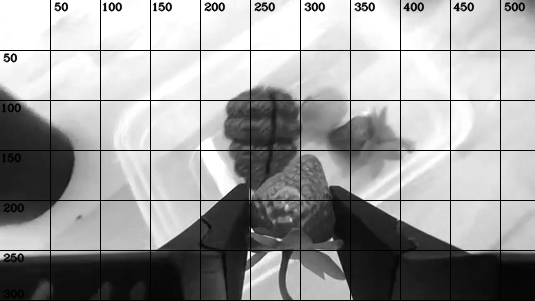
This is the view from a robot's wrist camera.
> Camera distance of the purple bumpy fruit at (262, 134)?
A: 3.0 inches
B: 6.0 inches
B: 6.0 inches
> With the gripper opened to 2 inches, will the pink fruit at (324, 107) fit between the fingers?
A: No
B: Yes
B: Yes
